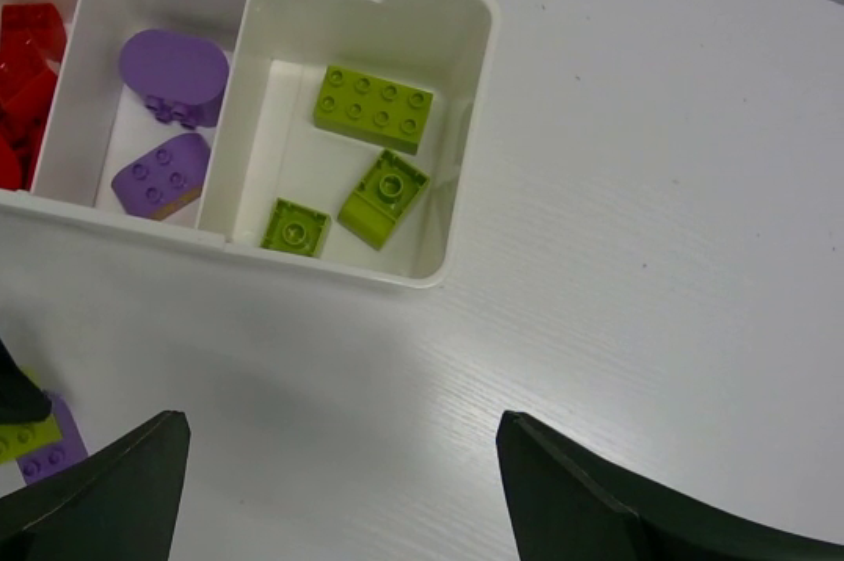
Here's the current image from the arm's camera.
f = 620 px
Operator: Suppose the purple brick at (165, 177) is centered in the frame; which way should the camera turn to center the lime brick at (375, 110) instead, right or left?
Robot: right
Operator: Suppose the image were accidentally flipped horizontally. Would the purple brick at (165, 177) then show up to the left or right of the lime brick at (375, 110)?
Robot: right
